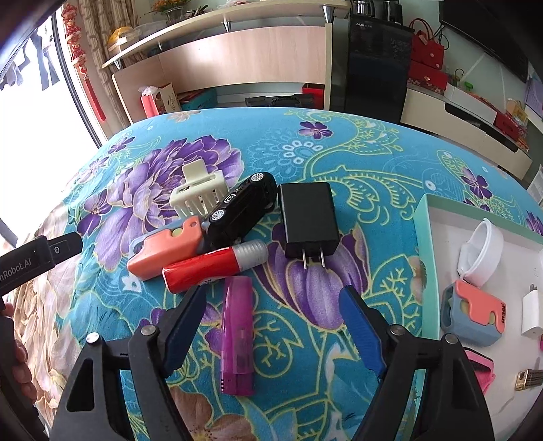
Q1. How far does the camera sit from the point at (310, 322)? Write numbers in words.
A1. Five inches.

Q2. In terms of distance to the camera, which is greater: the point at (271, 402) or the point at (237, 248)?
A2. The point at (237, 248).

Q3. Compare the depth of the point at (392, 345) and the point at (300, 270). Which is farther?
A3. The point at (300, 270).

